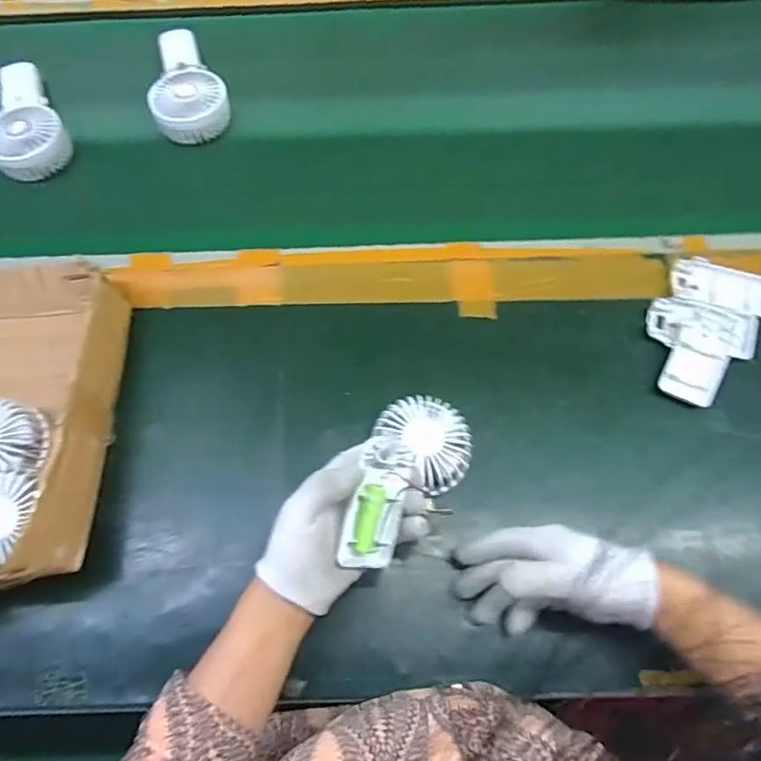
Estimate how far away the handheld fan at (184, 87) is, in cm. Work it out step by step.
Opposite edges: (189, 29), (189, 146)
Real span ~ 14.4 cm
Apparent span = 146 - 29 = 117 px
Focal length ~ 540 px
Distance = focal length * real span / apparent span = 540 * 14.4 / 117 = 66.5 cm
